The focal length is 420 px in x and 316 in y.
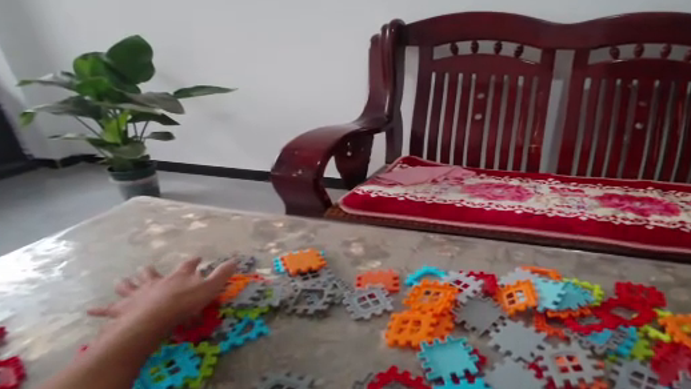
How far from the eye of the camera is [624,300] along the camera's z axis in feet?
1.508

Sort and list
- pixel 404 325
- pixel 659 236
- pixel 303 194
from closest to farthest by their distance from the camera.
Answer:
1. pixel 404 325
2. pixel 659 236
3. pixel 303 194

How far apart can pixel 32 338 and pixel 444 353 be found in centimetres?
45.2

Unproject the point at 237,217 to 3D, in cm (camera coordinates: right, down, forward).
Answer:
(-17.8, 4.9, 80.6)

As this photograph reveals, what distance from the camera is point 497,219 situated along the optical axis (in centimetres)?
90.1

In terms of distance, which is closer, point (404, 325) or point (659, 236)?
point (404, 325)

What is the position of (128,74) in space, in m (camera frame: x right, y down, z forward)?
(-0.806, -0.623, 1.772)

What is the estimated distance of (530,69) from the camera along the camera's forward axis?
118.9cm

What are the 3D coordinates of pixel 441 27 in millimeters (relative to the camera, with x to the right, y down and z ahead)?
(301, -707, 1243)

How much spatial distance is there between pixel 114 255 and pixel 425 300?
1.581 feet

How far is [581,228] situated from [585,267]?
0.340 meters

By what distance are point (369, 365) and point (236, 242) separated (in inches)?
13.76

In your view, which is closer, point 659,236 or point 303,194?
point 659,236

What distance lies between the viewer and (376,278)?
574 mm

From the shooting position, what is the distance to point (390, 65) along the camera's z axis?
4.255 ft

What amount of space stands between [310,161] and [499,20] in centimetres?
84.1

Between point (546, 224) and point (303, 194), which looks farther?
point (303, 194)

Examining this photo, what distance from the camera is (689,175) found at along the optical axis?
1086 mm

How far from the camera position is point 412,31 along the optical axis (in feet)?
4.201

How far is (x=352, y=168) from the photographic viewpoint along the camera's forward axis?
1264mm

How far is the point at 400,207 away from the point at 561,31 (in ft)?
2.857

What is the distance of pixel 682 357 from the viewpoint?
1.214 feet

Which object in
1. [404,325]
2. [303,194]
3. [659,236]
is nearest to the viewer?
[404,325]
